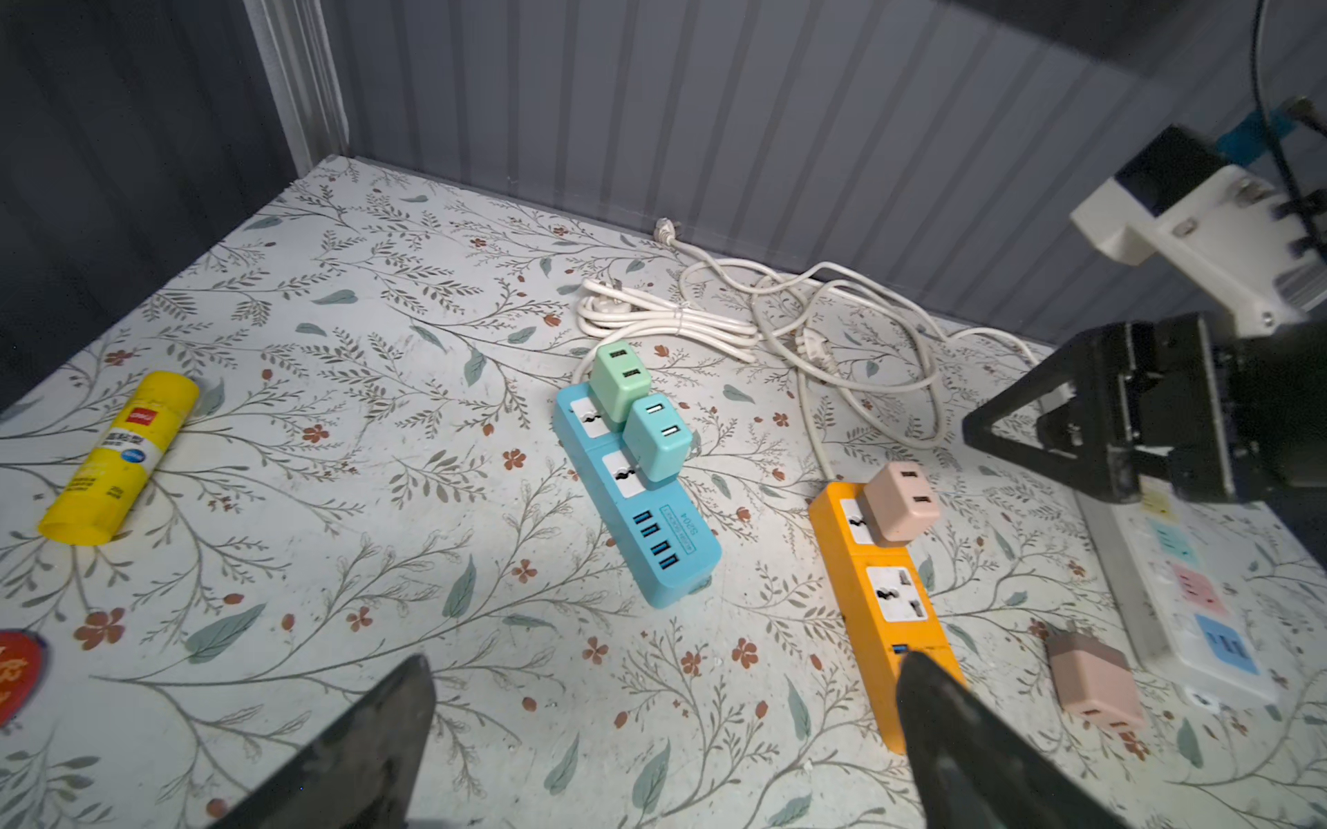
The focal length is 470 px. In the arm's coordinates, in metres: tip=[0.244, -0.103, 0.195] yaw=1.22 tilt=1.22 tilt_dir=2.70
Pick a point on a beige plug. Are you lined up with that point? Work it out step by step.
Beige plug: pixel (900, 499)
Going straight down, the gripper lands at: (572, 797)
Offset right in the picture ≈ 0.188 m
Offset up in the picture ≈ 0.139 m
Picture right, in the arm's axes = (cos(yaw), sin(yaw)) = (cos(1.22), sin(1.22)) = (0.344, 0.939)
Picture up, in the arm's axes = (-sin(yaw), cos(yaw)) = (-0.939, 0.344)
Move = offset right × picture right + offset up × picture up = 0.188 × (0.344, 0.939) + 0.139 × (-0.939, 0.344) = (-0.066, 0.224) m
New position = tip + move = (0.244, -0.103) + (-0.066, 0.224) = (0.178, 0.121) m
Distance to move = √((-0.066)² + 0.224²) = 0.234 m
Lined up (within 0.02 m)? 0.234 ≥ 0.02, so no
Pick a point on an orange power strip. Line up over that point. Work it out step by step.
Orange power strip: pixel (891, 620)
Going straight down, the gripper lands at: (572, 797)
Offset right in the picture ≈ 0.187 m
Offset up in the picture ≈ 0.082 m
Picture right, in the arm's axes = (cos(yaw), sin(yaw)) = (cos(1.22), sin(1.22)) = (0.344, 0.939)
Picture up, in the arm's axes = (-sin(yaw), cos(yaw)) = (-0.939, 0.344)
Move = offset right × picture right + offset up × picture up = 0.187 × (0.344, 0.939) + 0.082 × (-0.939, 0.344) = (-0.013, 0.204) m
New position = tip + move = (0.244, -0.103) + (-0.013, 0.204) = (0.231, 0.101) m
Distance to move = √((-0.013)² + 0.204²) = 0.204 m
Lined up to begin with (within 0.02 m)? 0.204 ≥ 0.02, so no
